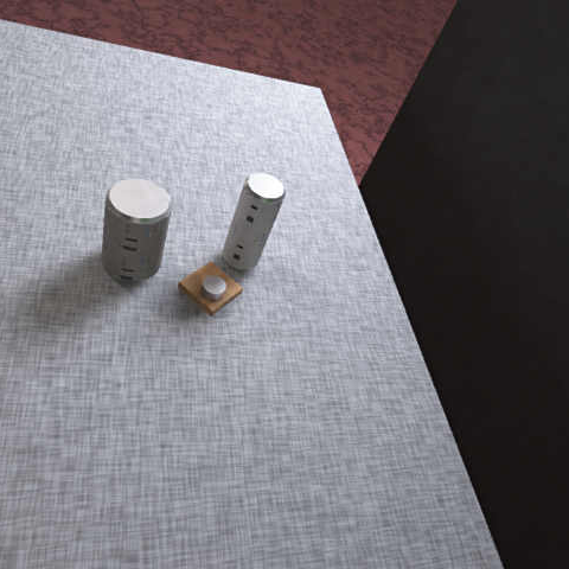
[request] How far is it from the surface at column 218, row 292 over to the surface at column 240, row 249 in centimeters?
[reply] 7.3
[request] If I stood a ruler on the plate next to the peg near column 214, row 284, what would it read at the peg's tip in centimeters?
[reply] 1.7
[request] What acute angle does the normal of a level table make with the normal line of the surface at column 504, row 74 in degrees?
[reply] 90
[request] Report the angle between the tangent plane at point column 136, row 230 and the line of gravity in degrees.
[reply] 0
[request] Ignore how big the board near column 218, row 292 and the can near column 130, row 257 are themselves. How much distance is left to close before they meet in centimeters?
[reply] 3.2
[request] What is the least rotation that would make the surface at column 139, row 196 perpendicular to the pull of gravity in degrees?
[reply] 0
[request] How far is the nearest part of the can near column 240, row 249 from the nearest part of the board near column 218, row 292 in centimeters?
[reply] 2.1
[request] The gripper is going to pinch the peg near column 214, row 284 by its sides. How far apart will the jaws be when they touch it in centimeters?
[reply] 3.0
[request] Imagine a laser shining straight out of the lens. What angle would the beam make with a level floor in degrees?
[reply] 46
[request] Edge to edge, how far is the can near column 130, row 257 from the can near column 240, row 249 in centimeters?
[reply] 8.6
